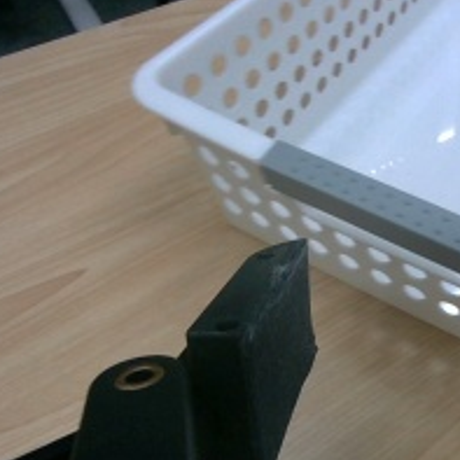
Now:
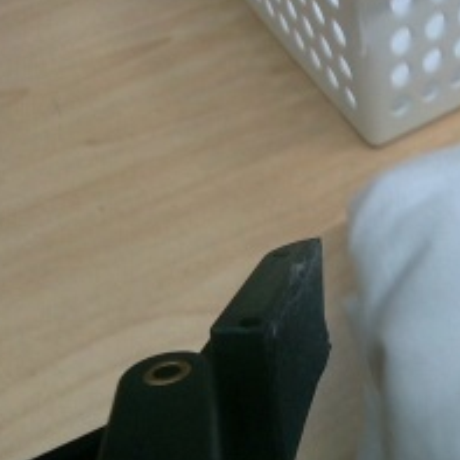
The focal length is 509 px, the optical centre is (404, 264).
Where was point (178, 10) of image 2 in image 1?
[97, 229]
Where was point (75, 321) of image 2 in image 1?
out of view
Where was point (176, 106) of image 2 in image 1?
[88, 370]
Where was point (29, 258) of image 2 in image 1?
out of view
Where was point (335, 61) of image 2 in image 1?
hidden
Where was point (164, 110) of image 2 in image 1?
[73, 378]
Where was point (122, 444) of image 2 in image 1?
on the gripper
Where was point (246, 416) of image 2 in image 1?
on the gripper
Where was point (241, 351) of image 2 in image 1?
on the gripper
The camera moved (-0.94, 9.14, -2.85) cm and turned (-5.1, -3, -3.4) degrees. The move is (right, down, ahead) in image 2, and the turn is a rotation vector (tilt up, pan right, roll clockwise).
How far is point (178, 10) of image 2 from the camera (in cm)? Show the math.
In image 1: (97, 229)
Lens distortion: small
Without the rotation = (97, 229) rotated by (5.1, 3, 3.4) degrees = (133, 168)
Disparity in y = 168 - 10 = 158 px
Pixels from centre = 168 - 264 = -96 px
Depth = (focal length * move down - pixels from centre * move ahead) / disparity = (509 * 9.14 - (-96) * (-2.85)) / 158 = (4652.26 - 273.6) / 158 = 4378.66 / 158 = 27.7 cm
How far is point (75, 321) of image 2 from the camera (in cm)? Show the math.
In image 1: out of view, so can't triangulate
Depth by eye: about 18.5 cm
